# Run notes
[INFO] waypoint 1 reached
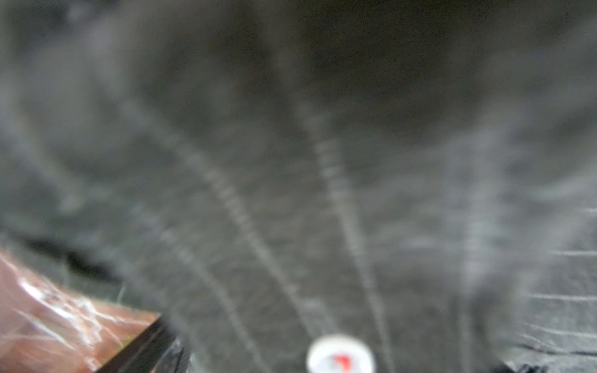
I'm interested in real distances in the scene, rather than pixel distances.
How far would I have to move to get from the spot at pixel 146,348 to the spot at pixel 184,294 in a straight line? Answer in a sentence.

I get 0.026m.

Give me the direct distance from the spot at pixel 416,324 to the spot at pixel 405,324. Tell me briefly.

Just about 0.005m.

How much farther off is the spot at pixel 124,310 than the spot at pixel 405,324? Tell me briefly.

By about 0.025m.

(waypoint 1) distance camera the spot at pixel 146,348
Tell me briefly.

Roughly 0.069m.

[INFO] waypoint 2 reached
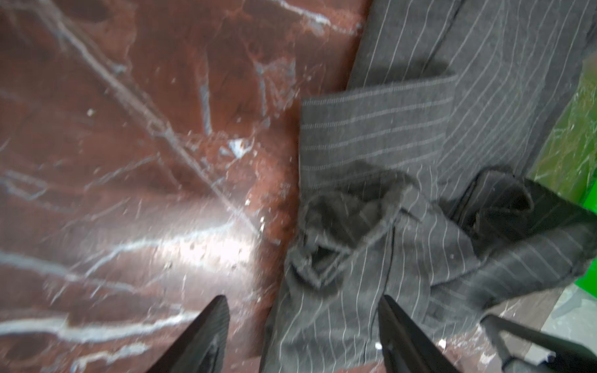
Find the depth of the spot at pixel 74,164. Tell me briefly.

0.104m, roughly.

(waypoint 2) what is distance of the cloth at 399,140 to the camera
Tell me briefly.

Maybe 0.140m.

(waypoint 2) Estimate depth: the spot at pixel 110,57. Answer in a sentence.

I'd say 0.097m.

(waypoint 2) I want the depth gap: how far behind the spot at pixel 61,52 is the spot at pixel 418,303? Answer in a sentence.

It's 0.069m farther away.

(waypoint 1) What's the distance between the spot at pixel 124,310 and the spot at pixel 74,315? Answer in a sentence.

That's roughly 0.027m.

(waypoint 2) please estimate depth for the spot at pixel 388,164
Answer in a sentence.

The camera is 0.145m from the spot at pixel 388,164.

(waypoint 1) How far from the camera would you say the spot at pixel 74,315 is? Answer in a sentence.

I'd say 0.113m.

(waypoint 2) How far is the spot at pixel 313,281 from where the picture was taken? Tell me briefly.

Maybe 0.127m.

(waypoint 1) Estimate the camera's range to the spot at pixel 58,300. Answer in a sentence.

It's 0.109m away.

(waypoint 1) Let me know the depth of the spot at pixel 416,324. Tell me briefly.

Close to 0.085m.

